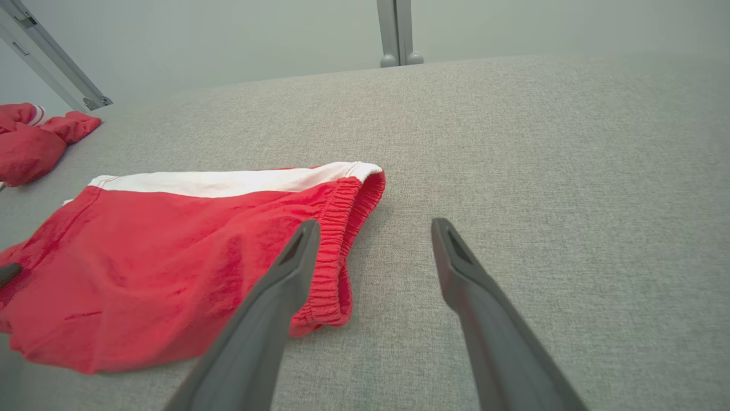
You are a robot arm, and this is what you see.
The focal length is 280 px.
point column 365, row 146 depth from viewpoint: 11 in
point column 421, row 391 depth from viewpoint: 6 in
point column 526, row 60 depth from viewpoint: 13 in
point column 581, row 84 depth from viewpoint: 11 in
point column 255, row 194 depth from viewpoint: 8 in
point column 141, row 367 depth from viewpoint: 7 in
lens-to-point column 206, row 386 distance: 2 in
